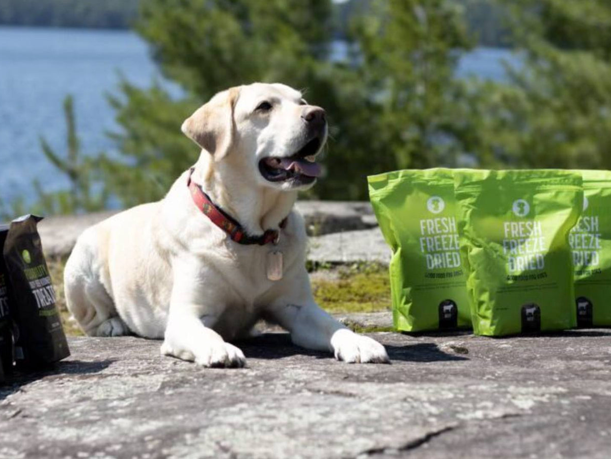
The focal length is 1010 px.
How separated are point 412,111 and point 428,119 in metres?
0.37

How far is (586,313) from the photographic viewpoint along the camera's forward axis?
4469 mm

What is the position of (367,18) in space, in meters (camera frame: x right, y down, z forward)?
(1.26, -4.26, 20.43)

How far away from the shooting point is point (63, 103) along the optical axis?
16.3 meters

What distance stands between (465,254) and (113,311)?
187 cm

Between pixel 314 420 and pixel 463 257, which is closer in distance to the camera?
pixel 314 420

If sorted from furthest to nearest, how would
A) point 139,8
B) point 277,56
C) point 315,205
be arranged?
point 139,8
point 277,56
point 315,205

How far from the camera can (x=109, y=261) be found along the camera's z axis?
5.00 metres

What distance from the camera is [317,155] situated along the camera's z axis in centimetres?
424

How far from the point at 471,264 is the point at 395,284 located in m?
0.38

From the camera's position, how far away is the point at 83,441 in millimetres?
2848

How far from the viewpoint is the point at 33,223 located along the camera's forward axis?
3763 millimetres

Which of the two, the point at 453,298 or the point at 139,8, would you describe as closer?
the point at 453,298

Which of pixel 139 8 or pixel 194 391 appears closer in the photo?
pixel 194 391

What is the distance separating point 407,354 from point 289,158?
93 centimetres

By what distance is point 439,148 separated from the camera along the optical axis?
1972 cm

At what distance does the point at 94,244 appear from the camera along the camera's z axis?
16.8 ft

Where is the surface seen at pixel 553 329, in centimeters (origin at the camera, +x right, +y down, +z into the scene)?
(106, 43, 435)

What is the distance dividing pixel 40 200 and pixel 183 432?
504 inches

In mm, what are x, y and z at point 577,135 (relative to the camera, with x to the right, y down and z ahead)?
(4236, -1455, 15783)

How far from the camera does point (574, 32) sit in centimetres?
1641

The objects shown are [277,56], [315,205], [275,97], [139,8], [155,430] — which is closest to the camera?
[155,430]

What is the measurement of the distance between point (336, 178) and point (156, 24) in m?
4.09
